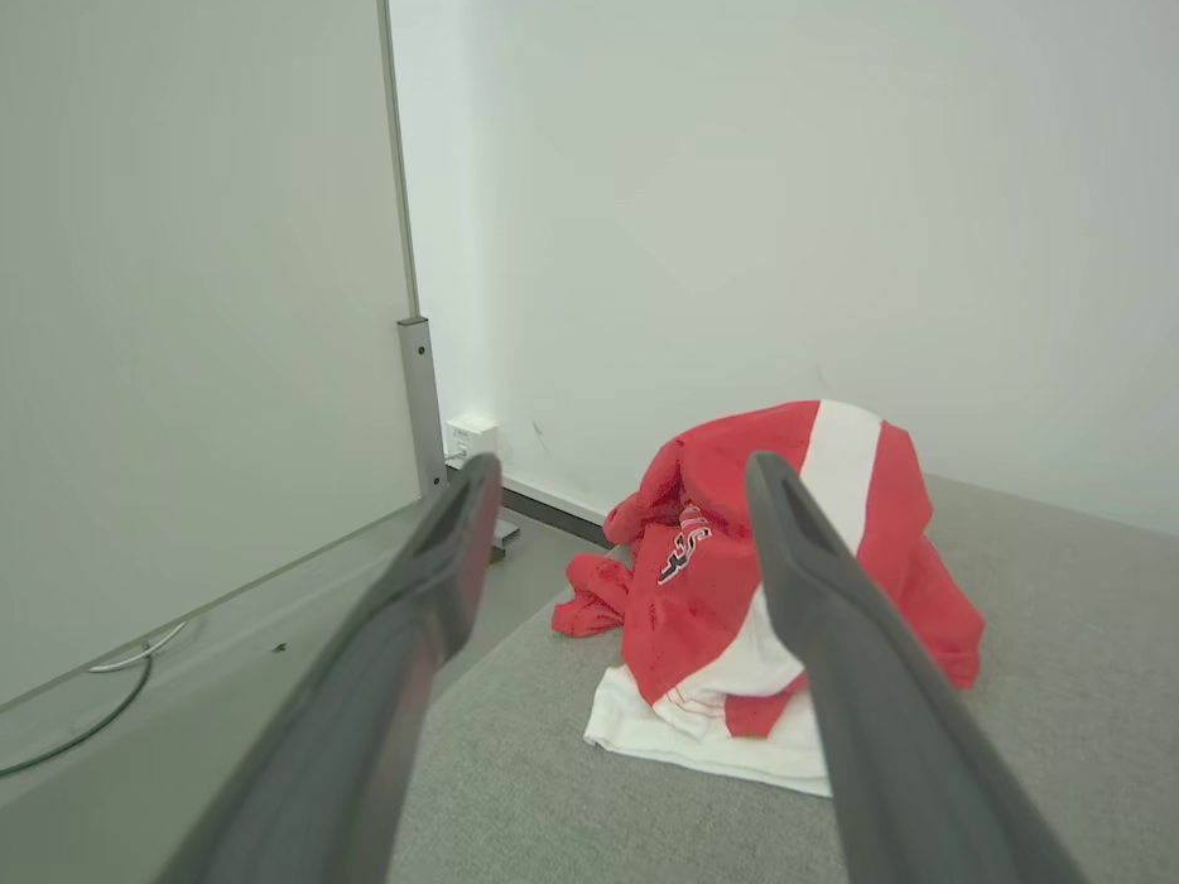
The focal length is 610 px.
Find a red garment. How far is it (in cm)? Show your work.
Pixel: (712, 667)
Endpoints: (718, 419), (787, 702)
Apparent size = sqrt((787 - 718)^2 + (702 - 419)^2) = 291 px
Actual size ≈ 14.9 cm
Distance = focal length * actual size / apparent size = 610 * 14.9 / 291 = 31.2 cm
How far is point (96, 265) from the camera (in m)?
0.575
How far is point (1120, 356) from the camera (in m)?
0.541
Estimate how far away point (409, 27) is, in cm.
78.0
